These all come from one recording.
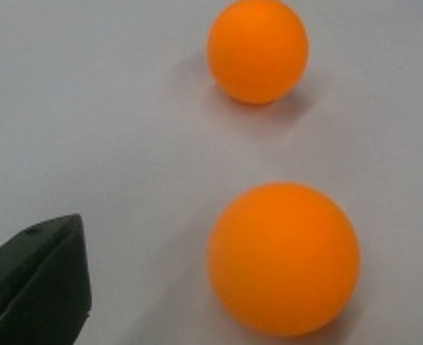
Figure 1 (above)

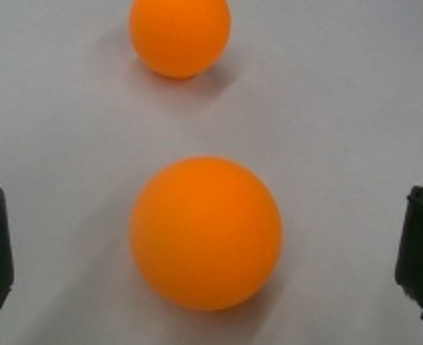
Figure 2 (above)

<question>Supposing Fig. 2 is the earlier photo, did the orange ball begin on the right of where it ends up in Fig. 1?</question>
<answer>No</answer>
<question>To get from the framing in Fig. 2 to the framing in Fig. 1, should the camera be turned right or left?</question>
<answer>Left</answer>
